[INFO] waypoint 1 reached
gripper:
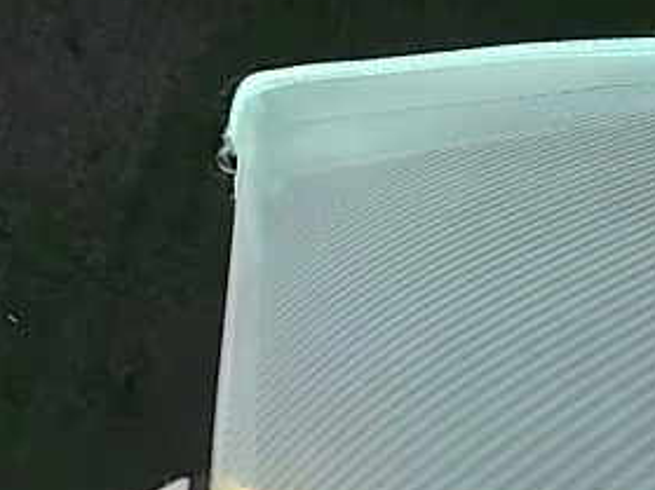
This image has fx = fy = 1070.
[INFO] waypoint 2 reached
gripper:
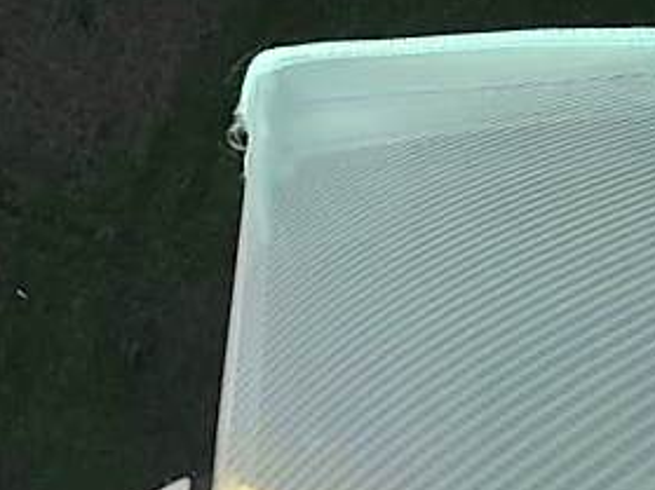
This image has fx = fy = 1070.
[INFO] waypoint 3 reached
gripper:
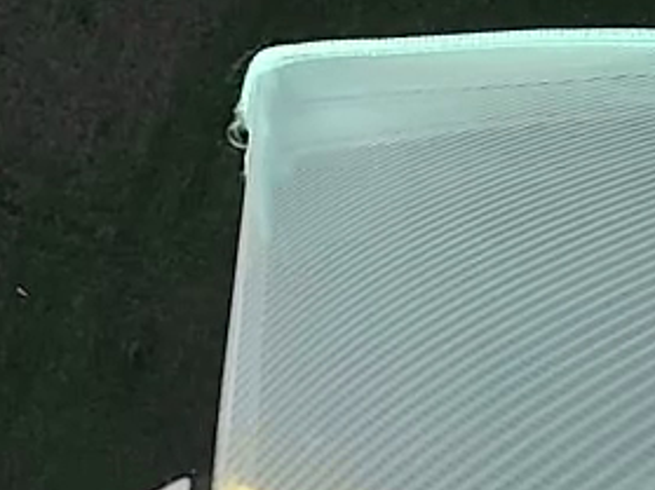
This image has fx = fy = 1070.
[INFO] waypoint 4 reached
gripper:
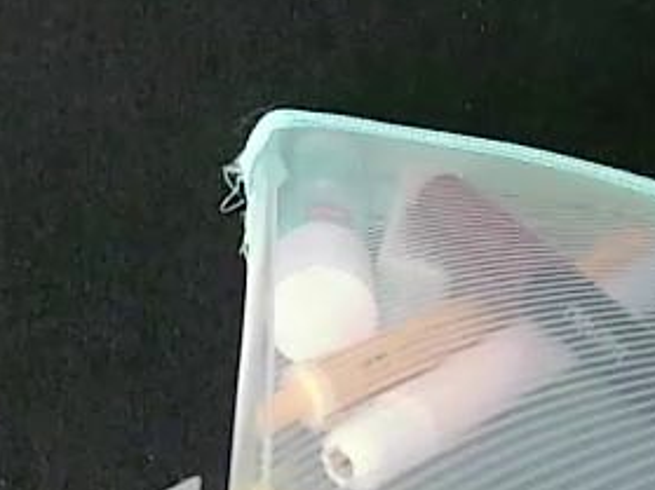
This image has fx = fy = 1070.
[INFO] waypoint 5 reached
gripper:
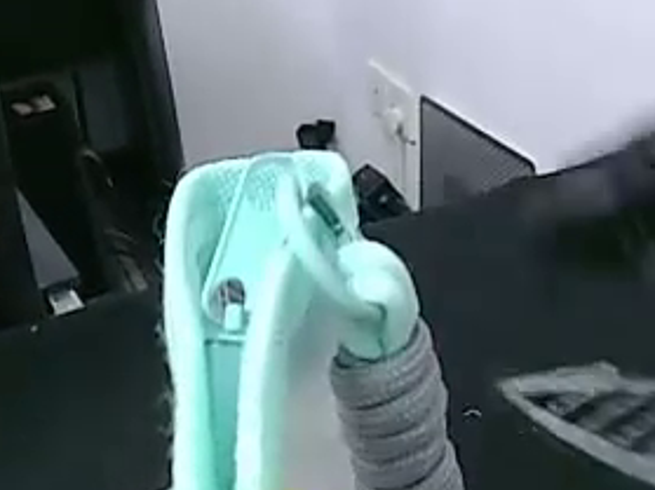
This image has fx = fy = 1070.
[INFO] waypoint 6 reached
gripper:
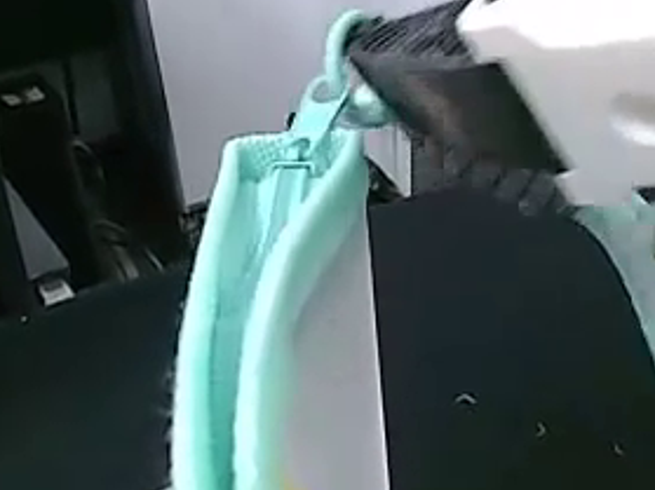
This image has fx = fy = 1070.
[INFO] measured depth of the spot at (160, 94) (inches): 58.5
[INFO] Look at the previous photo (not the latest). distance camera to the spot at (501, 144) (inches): 50.1
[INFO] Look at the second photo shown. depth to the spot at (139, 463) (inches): 8.5
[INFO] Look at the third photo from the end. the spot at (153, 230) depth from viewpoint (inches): 9.1
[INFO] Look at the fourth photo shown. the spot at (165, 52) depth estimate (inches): 8.9
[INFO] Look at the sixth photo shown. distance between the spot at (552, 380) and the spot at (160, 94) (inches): 45.9
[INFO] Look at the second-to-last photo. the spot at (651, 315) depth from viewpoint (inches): 17.3
